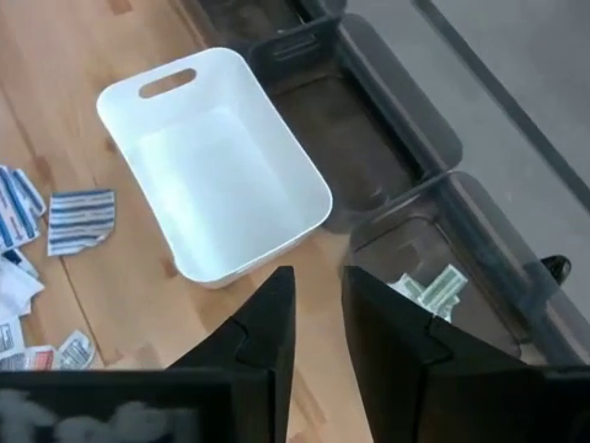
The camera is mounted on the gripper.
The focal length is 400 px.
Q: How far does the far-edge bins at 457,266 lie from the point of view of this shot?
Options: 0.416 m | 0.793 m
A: 0.416 m
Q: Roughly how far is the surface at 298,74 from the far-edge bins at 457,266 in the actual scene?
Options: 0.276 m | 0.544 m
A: 0.276 m
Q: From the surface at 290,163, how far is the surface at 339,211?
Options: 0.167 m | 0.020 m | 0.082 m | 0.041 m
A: 0.082 m
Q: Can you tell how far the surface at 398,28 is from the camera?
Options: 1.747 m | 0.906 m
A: 1.747 m
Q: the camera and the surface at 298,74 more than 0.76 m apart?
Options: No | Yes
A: No
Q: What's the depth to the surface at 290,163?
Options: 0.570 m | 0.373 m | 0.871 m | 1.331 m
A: 0.373 m
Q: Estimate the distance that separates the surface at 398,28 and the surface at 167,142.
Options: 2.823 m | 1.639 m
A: 1.639 m
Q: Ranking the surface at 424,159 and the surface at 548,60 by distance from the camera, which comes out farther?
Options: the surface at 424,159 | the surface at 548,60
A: the surface at 548,60
